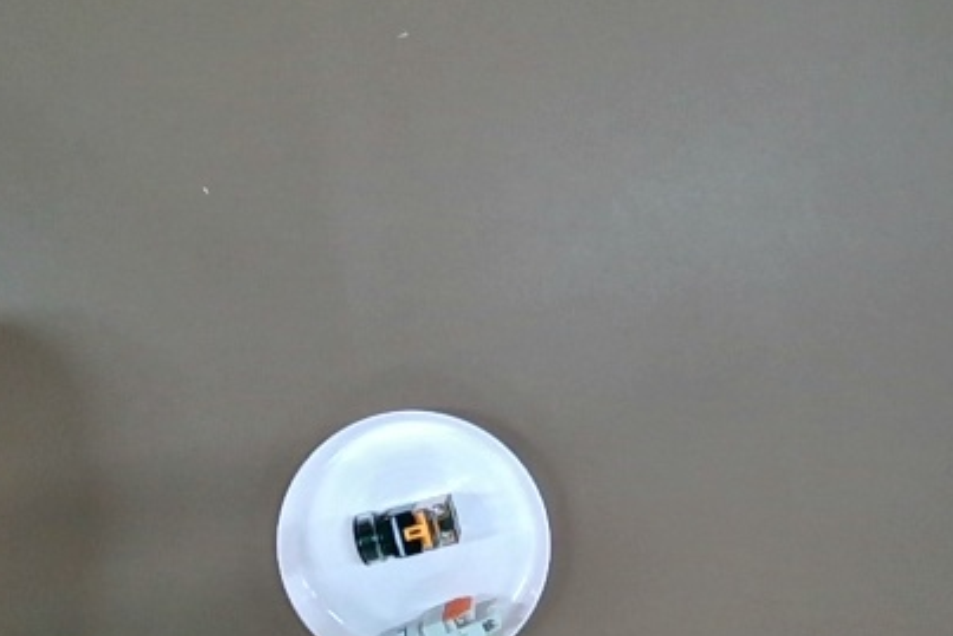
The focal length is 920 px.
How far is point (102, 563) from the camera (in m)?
0.64
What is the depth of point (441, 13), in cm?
60.0
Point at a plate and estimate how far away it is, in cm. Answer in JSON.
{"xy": [386, 462], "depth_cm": 62.4}
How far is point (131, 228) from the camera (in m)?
0.61
